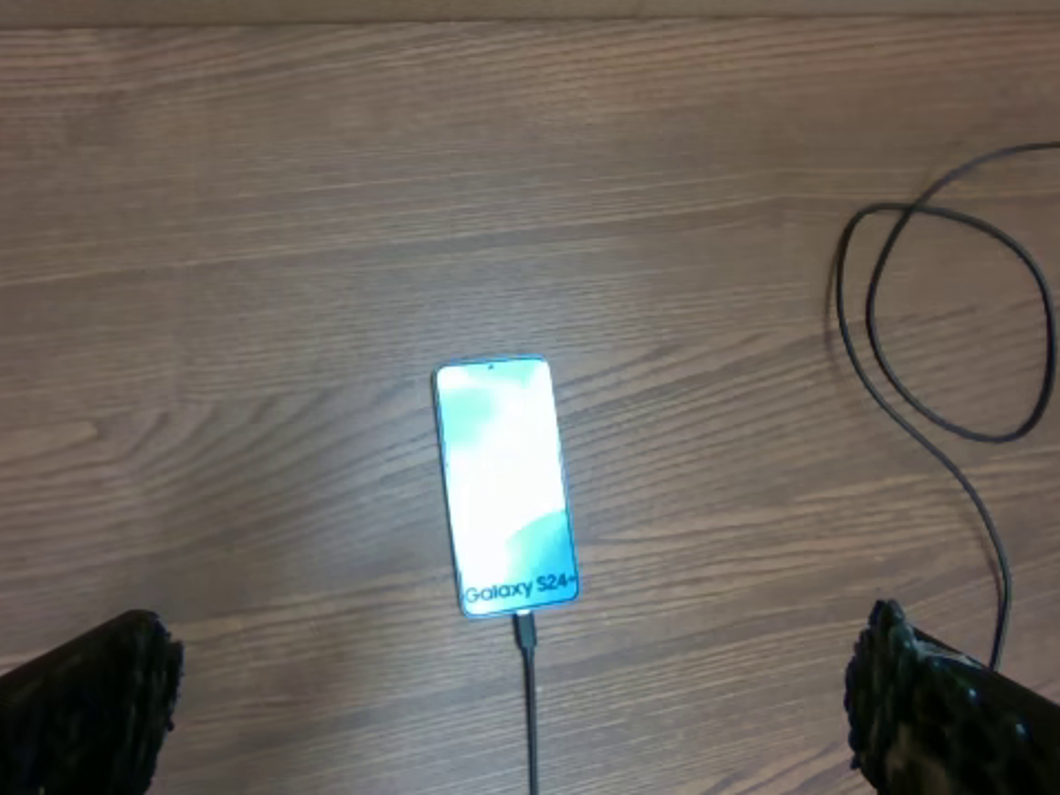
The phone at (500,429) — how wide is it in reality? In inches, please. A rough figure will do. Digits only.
3

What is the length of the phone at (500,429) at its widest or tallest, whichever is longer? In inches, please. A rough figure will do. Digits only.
6

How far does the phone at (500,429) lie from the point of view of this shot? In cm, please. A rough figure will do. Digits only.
46

